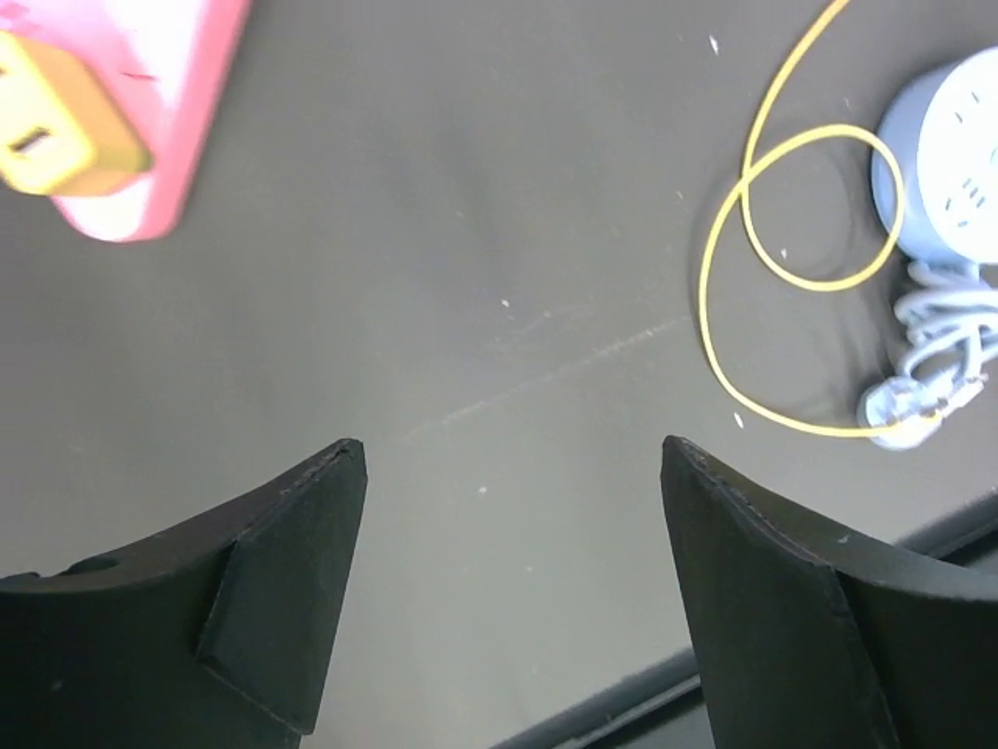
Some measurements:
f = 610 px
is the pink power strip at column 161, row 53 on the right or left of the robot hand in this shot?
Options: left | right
left
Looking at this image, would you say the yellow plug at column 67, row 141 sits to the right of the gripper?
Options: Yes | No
No
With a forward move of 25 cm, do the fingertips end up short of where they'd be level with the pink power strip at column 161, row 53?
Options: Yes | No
No
